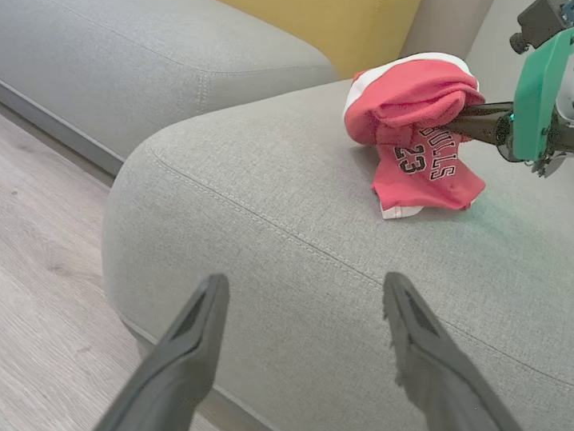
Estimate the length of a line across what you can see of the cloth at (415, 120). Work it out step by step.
Real size ~ 15.0 cm
Edge pixels: (407, 57), (426, 206)
Size in pixels = sqrt((426 - 407)**2 + (206 - 57)**2) = 150 px
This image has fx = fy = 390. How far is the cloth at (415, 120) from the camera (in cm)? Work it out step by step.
Distance from the camera = focal length * real size / size in pixels = 390 * 15.0 / 150 = 39.0 cm
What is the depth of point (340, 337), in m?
0.342
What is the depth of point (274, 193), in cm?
38.2
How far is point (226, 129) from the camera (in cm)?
45.1
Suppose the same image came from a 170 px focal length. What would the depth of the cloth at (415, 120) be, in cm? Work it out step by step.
Distance from the camera = focal length * real size / size in pixels = 170 * 15.0 / 150 = 17.0 cm
